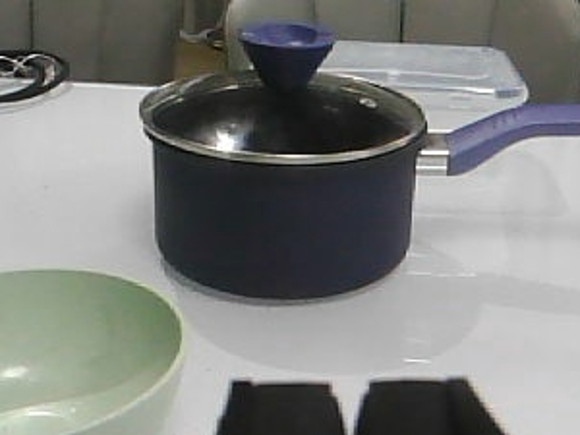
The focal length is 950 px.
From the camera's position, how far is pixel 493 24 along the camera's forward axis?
1293 millimetres

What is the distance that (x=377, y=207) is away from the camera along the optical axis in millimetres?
533

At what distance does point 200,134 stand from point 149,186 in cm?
14.1

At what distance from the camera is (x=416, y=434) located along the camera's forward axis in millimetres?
101

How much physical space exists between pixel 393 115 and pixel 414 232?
99 millimetres

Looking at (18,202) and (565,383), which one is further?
(18,202)

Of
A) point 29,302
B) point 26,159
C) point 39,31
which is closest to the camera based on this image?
point 29,302

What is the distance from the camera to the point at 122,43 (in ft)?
4.69

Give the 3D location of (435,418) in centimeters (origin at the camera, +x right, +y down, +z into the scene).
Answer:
(1.6, 2.2, 10.4)

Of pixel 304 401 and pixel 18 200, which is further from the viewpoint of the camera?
pixel 18 200

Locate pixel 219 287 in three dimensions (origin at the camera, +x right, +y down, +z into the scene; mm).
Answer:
(-40, 40, 548)

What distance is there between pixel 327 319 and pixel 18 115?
41.3 cm

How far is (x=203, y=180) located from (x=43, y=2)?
1039 mm

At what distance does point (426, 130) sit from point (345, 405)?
0.583 ft

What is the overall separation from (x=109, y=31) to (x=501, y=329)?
105.1 cm

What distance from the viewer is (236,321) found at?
1.715ft

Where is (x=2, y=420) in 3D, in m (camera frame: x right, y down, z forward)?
(-0.129, 0.091, 0.440)

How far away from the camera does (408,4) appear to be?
1330 millimetres

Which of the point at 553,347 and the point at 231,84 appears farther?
the point at 231,84

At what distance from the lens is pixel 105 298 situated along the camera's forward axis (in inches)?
17.86

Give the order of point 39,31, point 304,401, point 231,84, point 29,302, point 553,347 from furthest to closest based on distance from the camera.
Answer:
point 39,31, point 231,84, point 553,347, point 29,302, point 304,401

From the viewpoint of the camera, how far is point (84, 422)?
0.44 m

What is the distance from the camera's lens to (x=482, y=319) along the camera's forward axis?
530mm
